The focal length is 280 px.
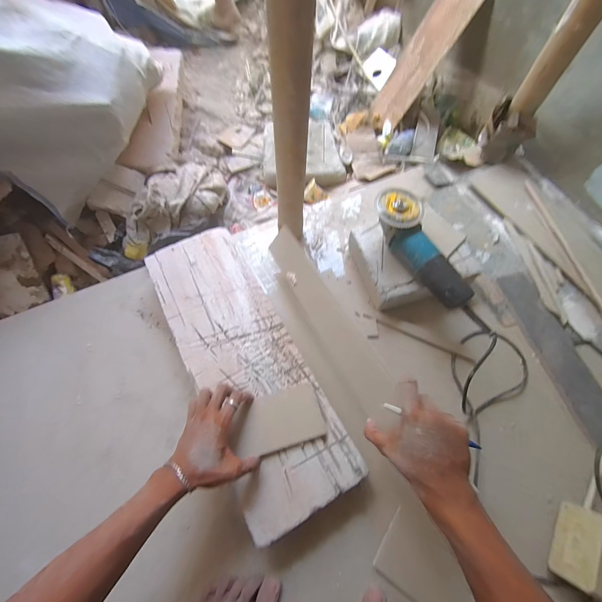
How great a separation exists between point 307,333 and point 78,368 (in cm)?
49.8

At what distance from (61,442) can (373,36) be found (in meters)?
1.44

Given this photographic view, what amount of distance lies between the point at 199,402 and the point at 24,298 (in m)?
0.64

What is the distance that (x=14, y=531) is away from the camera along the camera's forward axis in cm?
46.9

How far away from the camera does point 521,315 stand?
607 mm

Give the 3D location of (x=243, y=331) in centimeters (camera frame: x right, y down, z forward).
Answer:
(-11.5, 6.1, 56.0)

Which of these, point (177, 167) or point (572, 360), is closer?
point (572, 360)

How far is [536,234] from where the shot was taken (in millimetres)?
670

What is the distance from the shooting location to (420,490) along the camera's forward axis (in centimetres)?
34.8

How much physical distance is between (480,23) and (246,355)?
1.04 m

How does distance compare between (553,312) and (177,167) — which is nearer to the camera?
(553,312)

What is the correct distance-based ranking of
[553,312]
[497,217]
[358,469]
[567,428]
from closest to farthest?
[358,469]
[567,428]
[553,312]
[497,217]

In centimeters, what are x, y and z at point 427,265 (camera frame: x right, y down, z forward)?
(24.0, -6.8, 53.4)

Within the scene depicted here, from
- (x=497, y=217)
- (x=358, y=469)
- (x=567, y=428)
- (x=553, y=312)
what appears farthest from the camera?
(x=497, y=217)

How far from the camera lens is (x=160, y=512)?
36.1 cm

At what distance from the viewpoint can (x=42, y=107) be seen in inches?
22.98

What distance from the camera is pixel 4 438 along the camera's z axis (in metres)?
0.54

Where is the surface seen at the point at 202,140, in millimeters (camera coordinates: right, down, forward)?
(-319, -518, 911)

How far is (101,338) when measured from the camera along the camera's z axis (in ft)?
2.08

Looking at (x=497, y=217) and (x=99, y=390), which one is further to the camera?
(x=497, y=217)

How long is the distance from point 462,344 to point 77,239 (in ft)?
3.20

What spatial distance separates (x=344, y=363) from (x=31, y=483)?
60.5cm

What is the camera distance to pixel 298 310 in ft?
1.93
